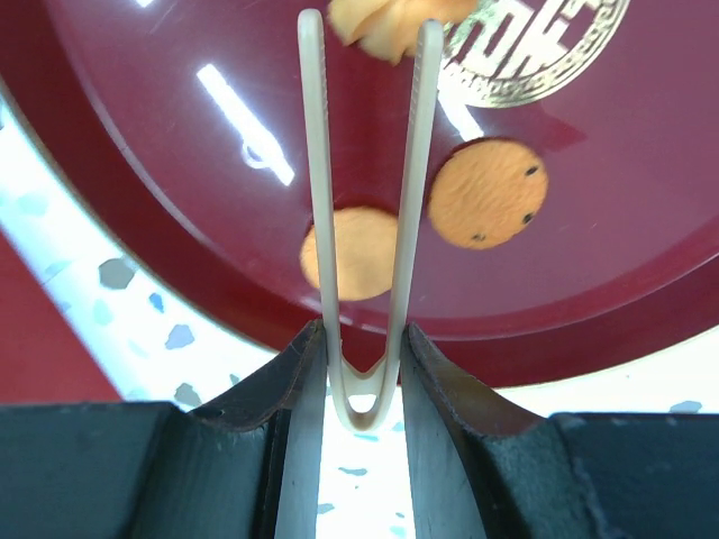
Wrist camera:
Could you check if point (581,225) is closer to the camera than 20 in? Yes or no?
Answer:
Yes
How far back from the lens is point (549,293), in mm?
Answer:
Approximately 195 mm.
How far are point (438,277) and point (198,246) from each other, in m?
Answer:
It's about 0.099 m.
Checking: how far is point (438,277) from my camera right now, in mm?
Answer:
Estimated at 189 mm.
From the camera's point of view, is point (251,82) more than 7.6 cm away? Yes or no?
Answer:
Yes
